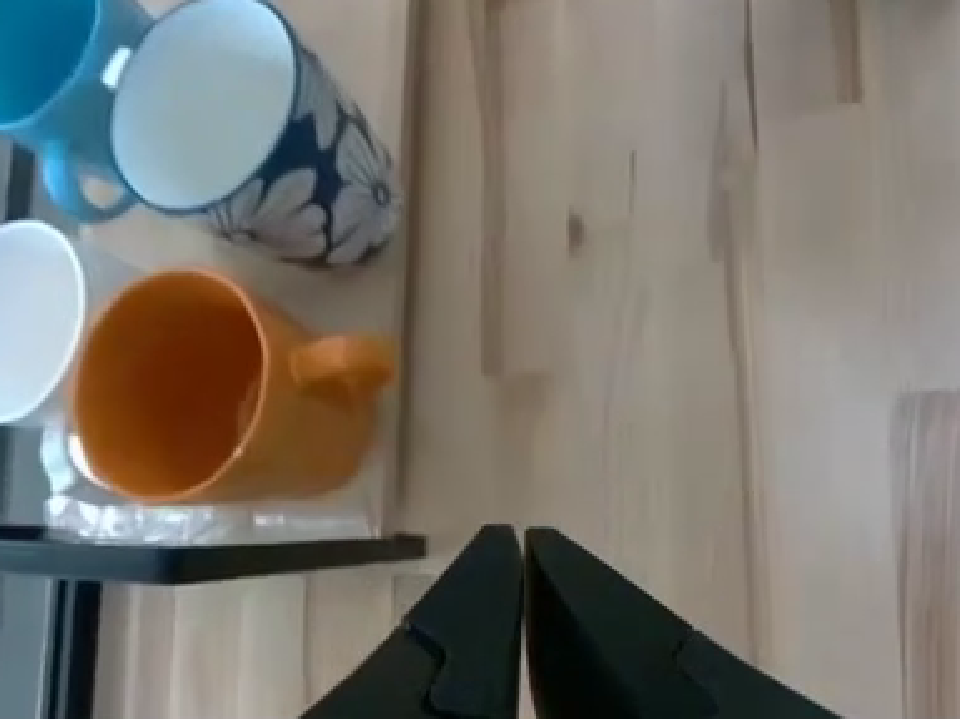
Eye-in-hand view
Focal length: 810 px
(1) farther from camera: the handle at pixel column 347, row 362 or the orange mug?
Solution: the orange mug
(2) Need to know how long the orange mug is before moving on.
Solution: 0.120 meters
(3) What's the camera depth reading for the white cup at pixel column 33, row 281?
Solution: 0.332 meters
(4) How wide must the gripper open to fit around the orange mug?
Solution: 0.074 meters
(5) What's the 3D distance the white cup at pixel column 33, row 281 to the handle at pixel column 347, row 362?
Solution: 0.149 meters
